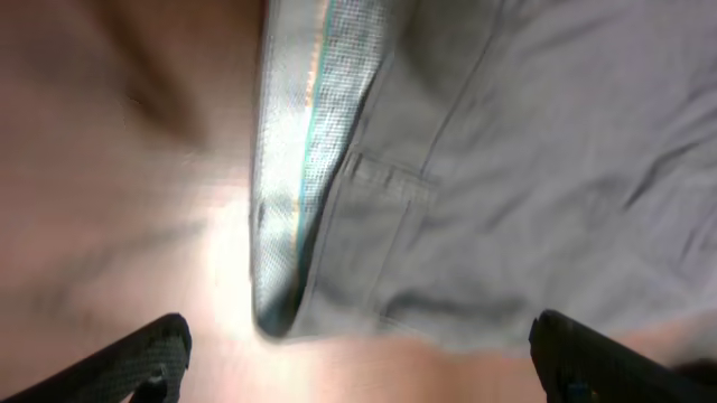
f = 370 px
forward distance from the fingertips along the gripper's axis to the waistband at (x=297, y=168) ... 7.3 cm
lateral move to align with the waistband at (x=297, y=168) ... Left by 2.6 cm
